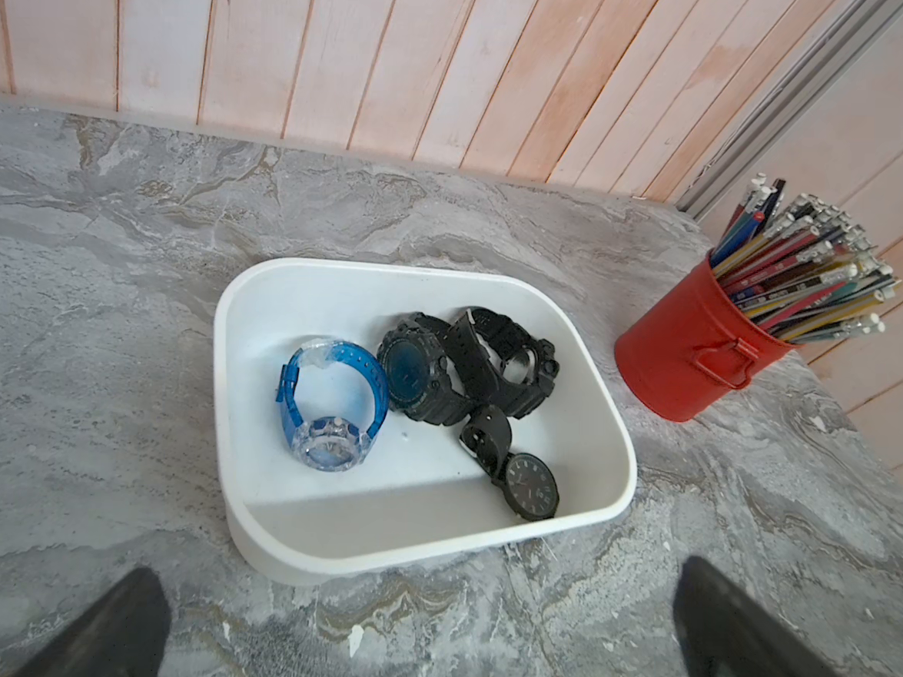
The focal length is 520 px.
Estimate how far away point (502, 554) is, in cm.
31.2
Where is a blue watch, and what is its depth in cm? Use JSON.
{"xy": [327, 443], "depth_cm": 27.6}
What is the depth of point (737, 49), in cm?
59.1
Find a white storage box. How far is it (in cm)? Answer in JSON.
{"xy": [317, 526], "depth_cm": 27.4}
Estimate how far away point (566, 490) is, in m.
0.341
